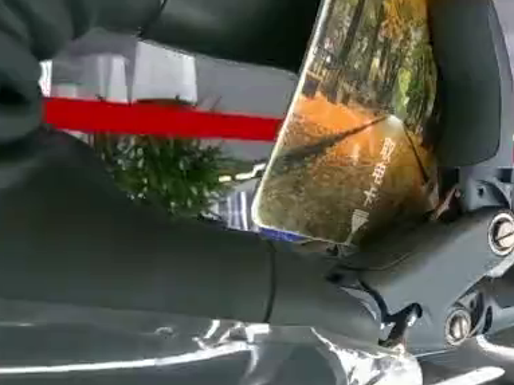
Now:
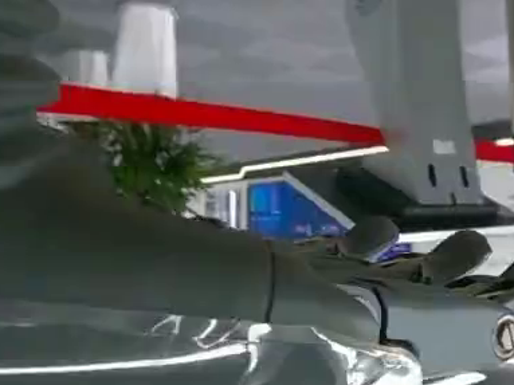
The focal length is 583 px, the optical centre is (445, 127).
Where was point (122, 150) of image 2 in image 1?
[145, 155]
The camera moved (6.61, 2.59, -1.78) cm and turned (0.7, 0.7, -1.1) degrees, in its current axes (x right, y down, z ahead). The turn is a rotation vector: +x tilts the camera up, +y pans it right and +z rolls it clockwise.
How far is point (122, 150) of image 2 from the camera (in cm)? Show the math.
Match in image 1: (145, 155)
Lens distortion: small
Without the rotation = (145, 155) rotated by (-0.7, -0.7, 1.1) degrees = (135, 156)
Parallax in x = 135 − 122 = 13 px
Pixels from centre = 135 − 445 = -310 px
Depth = (focal length × move right − pixels from centre × move ahead) ÷ parallax = (583 × 6.61 − (-310) × (-1.78)) ÷ 13 = (3853.63 − 551.8) ÷ 13 = 3301.83 ÷ 13 = 254.0 cm
